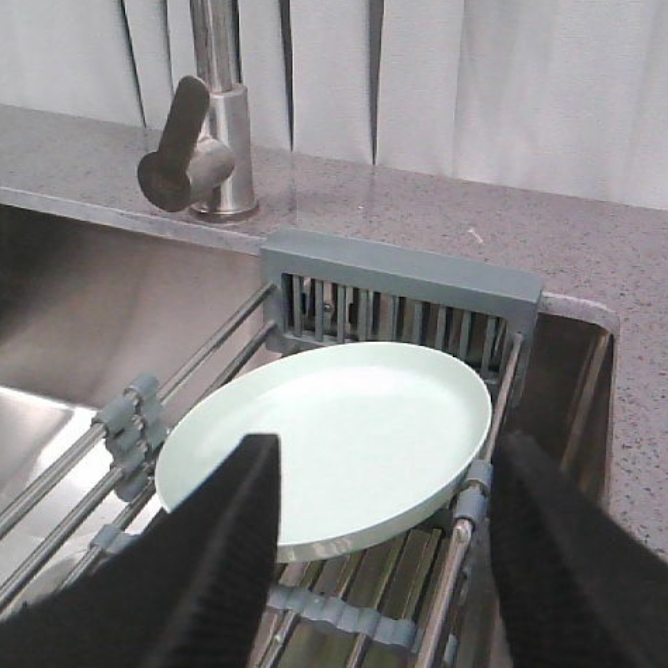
[request] If only the gripper can be moved, which way, left or right, should it go in the camera image to line up with the metal lever?
[reply] Left.
[request] Holding the gripper still, which way must the metal lever be shifted, right or left as the camera sees it, to end up at the gripper?
[reply] Right.
